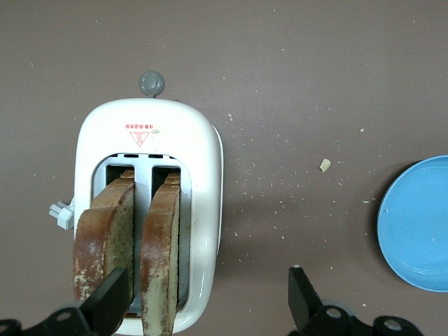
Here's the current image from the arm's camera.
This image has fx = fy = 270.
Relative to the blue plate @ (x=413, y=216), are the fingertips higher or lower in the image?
lower
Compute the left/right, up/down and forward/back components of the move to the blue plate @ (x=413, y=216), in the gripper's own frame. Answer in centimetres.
right 28.9 cm; down 2.7 cm; forward 23.6 cm
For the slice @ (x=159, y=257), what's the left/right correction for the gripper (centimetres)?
left 3.2 cm
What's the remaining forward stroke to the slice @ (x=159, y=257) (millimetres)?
roughly 7 mm
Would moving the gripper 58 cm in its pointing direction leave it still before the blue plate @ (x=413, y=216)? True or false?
false
